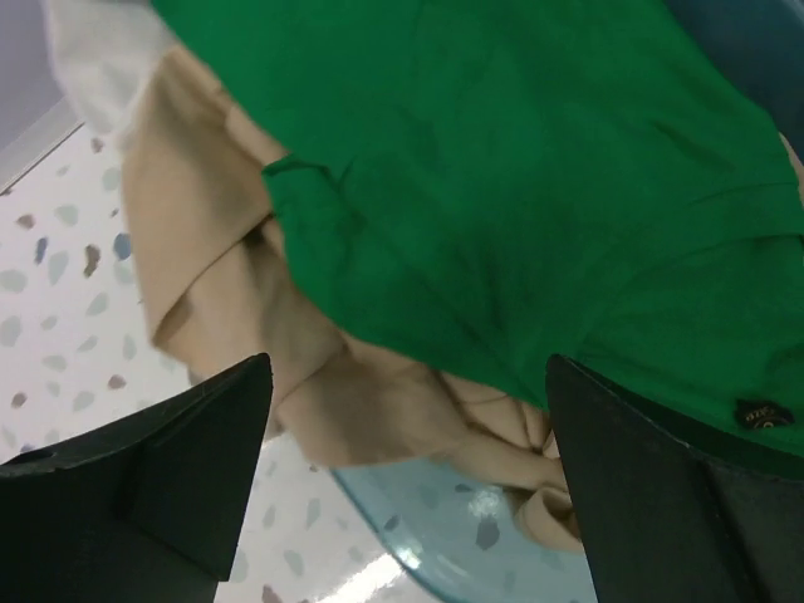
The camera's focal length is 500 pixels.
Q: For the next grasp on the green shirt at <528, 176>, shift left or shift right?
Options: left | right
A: right
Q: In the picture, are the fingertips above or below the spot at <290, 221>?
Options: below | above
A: below
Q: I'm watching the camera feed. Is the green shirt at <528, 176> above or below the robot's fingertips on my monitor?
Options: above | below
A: above
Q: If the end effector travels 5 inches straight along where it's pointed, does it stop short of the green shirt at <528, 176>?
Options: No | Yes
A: No
